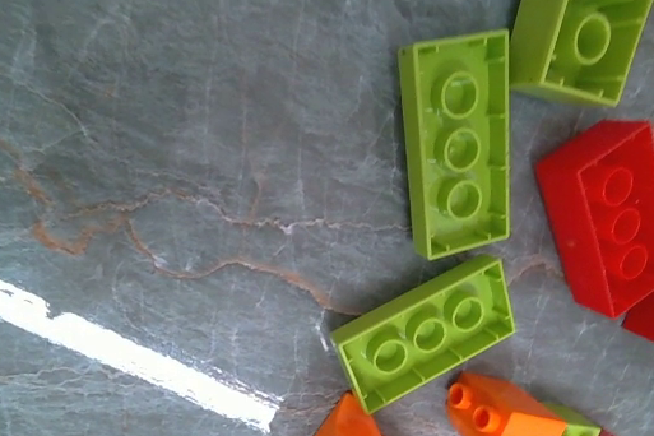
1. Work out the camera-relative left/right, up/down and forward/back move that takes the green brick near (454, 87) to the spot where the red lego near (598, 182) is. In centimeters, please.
Right by 5.2 cm, down by 2.5 cm, forward by 1.5 cm
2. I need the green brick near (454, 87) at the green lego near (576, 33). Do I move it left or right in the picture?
Right
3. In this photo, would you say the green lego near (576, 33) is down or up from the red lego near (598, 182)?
Up
